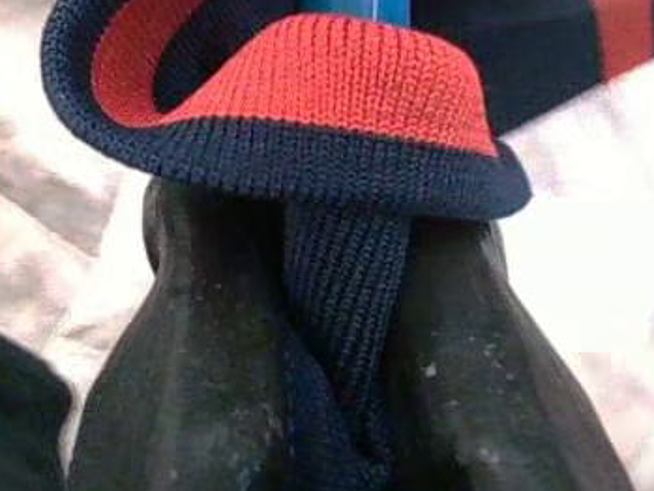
Tell me the distance from the viewpoint to the navy-and-red knitted garment @ (364,98).
=> 2.5 in
So how far away from us is the surface at (476,265) in this picture?
=> 2.7 in
Determine whether the surface at (345,246) is located at a distance greater than 1.8 in from the camera.
=> yep
How much more remote from the camera is the surface at (647,270) than the surface at (105,137)?
=> 31.0 in
What's the range from the camera to the surface at (83,59)?
=> 2.7 in
distance from camera to the surface at (458,59)?
=> 2.9 in
